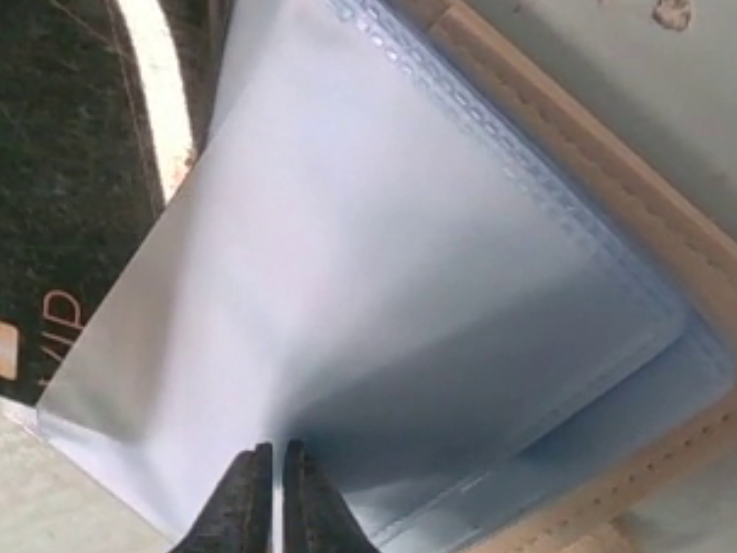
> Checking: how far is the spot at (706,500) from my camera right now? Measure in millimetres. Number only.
136
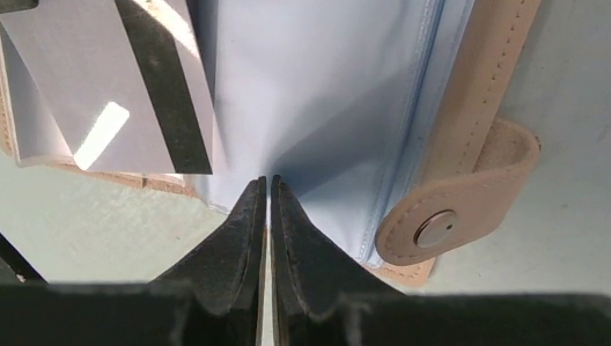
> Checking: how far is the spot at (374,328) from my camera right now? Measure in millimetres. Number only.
33
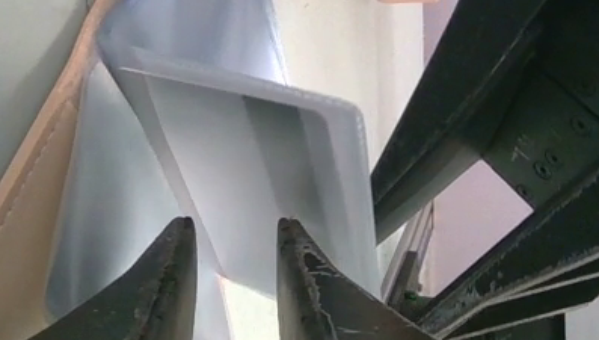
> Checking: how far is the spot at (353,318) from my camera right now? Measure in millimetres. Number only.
89
